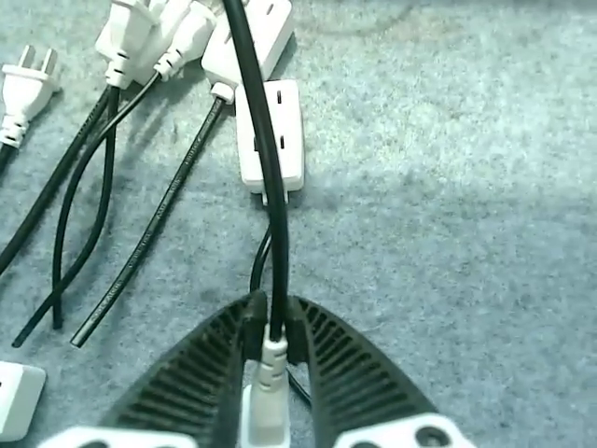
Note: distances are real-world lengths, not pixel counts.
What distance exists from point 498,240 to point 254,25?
15.5 cm

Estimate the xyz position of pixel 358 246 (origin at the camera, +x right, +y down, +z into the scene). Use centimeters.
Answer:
(2.4, 1.1, 20.0)

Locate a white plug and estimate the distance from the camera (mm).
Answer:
(264, 411), 119 mm

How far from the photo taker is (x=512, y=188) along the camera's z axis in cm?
20.6

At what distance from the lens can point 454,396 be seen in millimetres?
186

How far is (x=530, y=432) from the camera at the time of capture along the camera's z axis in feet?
0.599

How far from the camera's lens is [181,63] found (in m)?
0.206

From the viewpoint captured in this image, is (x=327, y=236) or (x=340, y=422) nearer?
(x=340, y=422)

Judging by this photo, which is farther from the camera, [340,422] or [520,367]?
[520,367]

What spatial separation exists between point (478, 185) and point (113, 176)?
0.178 metres

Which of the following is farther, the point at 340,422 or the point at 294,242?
the point at 294,242

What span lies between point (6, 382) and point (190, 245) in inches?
3.57

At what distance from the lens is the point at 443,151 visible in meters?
0.210

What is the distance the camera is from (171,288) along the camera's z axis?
7.69 inches

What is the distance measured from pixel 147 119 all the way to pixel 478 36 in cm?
17.8

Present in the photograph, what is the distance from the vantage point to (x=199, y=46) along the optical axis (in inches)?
8.16

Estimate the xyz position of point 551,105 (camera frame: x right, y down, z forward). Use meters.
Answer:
(0.124, -0.061, 0.215)

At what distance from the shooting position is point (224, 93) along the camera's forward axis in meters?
0.204
